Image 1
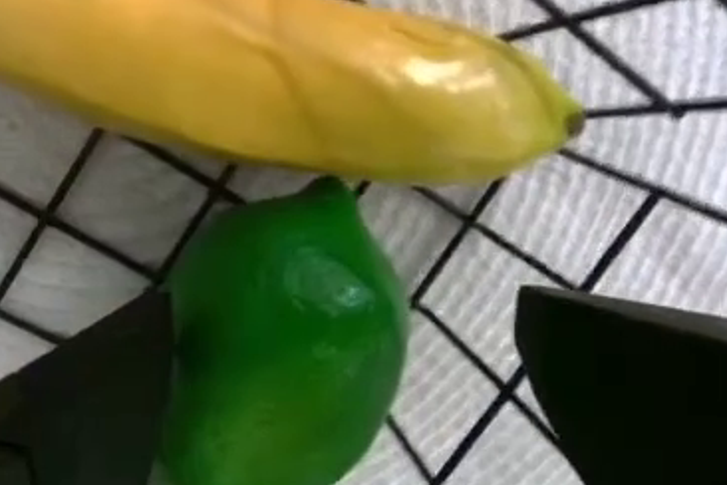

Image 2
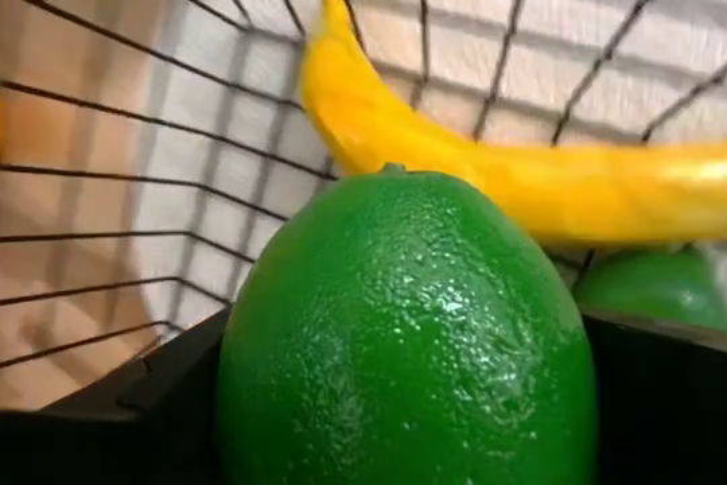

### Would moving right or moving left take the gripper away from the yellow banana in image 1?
Right

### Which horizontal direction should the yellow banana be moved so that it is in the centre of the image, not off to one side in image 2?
Left

